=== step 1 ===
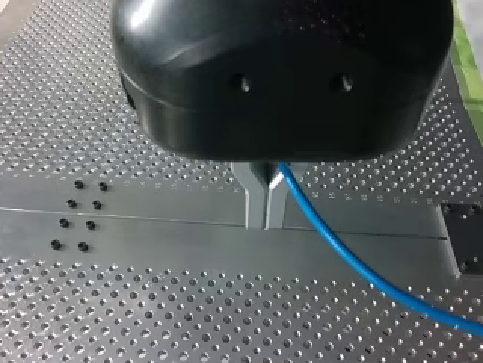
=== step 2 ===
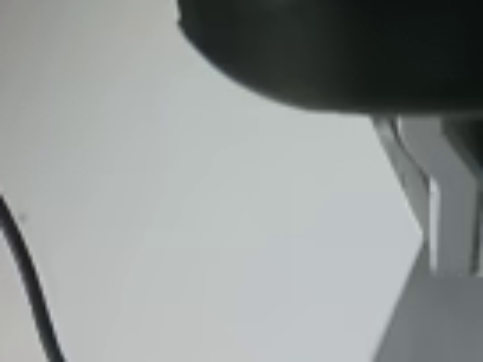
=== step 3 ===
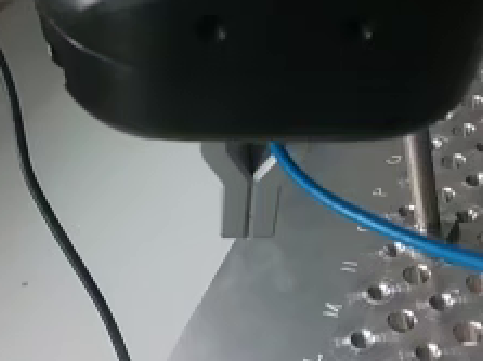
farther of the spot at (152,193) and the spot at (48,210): the spot at (152,193)
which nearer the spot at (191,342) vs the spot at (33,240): the spot at (191,342)
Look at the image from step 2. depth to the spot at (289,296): 120.9cm
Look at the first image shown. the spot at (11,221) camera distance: 53.0cm
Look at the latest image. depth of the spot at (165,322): 114.4cm
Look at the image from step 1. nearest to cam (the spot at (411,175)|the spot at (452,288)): the spot at (452,288)
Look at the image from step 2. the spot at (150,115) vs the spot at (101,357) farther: the spot at (150,115)
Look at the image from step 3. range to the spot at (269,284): 24.0cm
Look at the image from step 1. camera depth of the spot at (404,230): 54.5cm
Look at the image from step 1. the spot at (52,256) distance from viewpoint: 50.1cm
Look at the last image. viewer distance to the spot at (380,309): 21.9cm
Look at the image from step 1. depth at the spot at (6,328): 44.4cm
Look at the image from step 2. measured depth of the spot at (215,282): 126.8cm
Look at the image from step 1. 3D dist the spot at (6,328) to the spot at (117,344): 11.1cm
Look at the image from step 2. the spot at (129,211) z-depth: 140.0cm
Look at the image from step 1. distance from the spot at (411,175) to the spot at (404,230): 9.1cm
